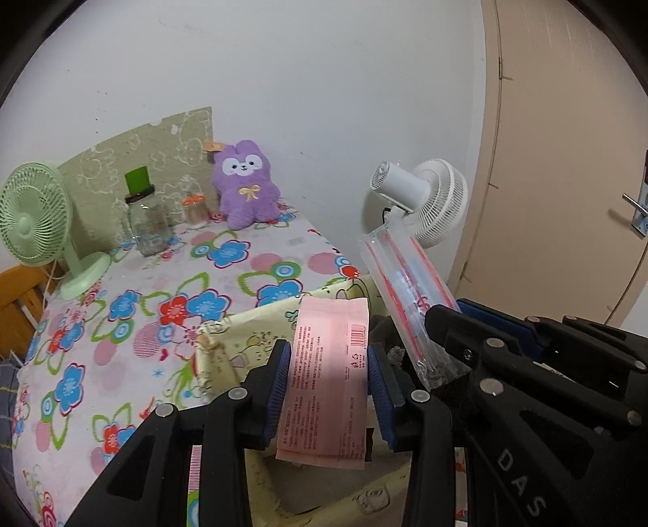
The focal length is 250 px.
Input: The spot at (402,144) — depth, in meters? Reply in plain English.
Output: Looking through the camera, the spot at (402,144) is about 0.727 meters away.
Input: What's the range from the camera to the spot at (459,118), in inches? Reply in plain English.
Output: Along the camera's viewing axis, the spot at (459,118) is 29.3 inches out.
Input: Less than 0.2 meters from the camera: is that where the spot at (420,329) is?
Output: Yes.
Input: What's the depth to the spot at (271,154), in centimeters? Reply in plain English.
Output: From the viewpoint of this photo, the spot at (271,154) is 57.6 centimeters away.
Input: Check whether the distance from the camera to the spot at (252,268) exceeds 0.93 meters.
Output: No.
